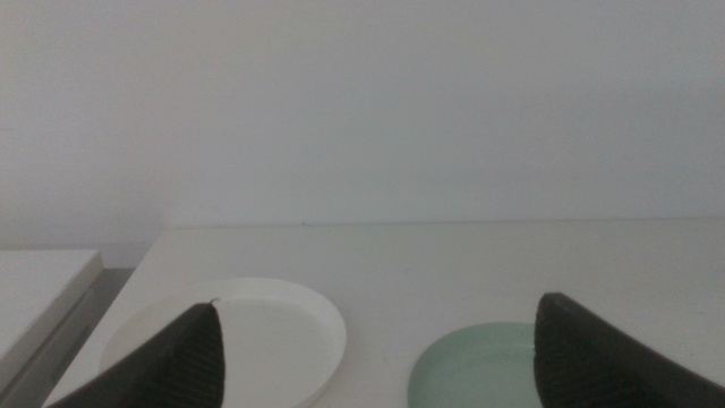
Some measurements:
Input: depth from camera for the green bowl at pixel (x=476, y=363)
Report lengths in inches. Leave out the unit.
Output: 16.6
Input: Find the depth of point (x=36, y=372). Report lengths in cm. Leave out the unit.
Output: 47.7
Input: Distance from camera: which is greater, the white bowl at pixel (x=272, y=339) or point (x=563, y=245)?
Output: point (x=563, y=245)
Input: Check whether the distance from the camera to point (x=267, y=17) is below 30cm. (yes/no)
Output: No
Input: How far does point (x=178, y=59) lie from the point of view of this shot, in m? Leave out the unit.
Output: 0.586
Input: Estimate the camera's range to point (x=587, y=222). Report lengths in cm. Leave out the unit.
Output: 68.6
